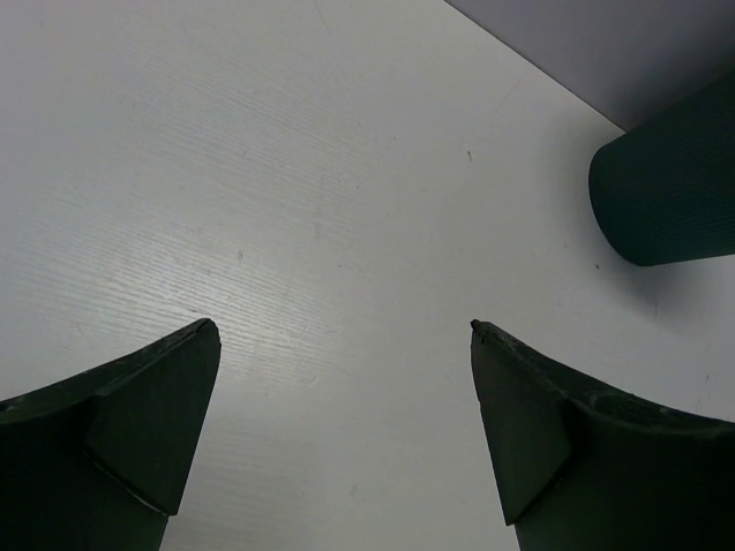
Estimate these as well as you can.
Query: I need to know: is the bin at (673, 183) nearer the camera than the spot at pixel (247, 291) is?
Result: no
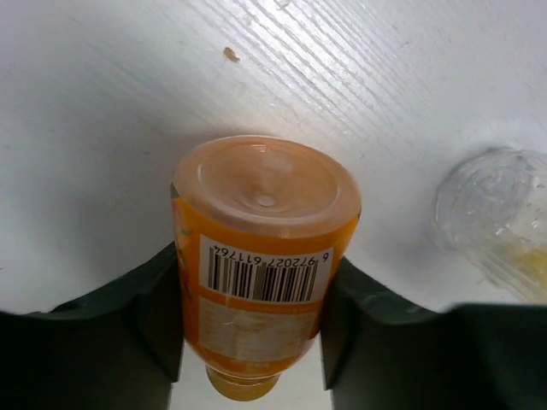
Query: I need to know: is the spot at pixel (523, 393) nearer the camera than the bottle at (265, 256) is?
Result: yes
